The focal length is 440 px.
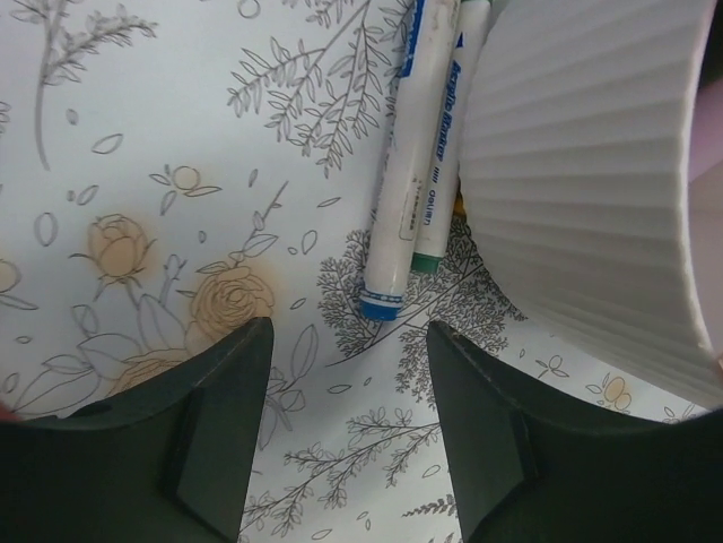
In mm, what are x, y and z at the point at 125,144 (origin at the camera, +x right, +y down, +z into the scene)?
(-68, -39, 131)

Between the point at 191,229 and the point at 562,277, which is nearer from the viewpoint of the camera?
the point at 562,277

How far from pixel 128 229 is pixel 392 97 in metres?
0.096

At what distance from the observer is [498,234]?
0.132m

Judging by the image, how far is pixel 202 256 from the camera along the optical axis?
5.65 inches

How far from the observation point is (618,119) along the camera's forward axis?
84mm

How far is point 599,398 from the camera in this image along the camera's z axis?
8.26 inches

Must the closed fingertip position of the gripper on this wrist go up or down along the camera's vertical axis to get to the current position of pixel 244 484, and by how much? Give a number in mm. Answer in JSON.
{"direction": "down", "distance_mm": 36}

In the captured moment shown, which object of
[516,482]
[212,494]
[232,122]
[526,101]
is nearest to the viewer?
[516,482]

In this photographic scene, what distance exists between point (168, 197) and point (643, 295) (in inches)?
5.08

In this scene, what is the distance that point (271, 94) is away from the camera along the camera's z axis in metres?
0.141

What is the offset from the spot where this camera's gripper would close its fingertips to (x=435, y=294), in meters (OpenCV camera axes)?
(0.033, -0.011, 0.023)

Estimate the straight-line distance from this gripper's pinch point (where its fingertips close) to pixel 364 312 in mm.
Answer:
9

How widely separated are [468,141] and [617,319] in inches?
2.70

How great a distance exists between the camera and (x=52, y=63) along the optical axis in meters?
0.122

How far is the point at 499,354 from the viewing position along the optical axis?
0.187 metres

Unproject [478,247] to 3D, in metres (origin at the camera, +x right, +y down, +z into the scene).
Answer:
(0.043, -0.010, 0.150)

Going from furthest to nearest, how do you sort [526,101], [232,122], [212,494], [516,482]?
[232,122] → [526,101] → [212,494] → [516,482]

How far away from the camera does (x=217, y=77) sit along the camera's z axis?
135mm

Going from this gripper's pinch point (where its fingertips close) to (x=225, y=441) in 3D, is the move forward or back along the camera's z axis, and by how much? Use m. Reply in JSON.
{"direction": "back", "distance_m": 0.052}

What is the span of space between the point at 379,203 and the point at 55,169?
0.321 feet

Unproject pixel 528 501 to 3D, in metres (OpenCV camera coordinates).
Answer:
(0.026, 0.034, 0.066)

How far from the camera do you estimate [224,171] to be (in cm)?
14.1

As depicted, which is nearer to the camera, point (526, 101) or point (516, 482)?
point (516, 482)

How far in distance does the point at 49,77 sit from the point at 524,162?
13.1 centimetres

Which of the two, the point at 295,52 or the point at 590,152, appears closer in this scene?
the point at 590,152

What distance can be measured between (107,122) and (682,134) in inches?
5.51
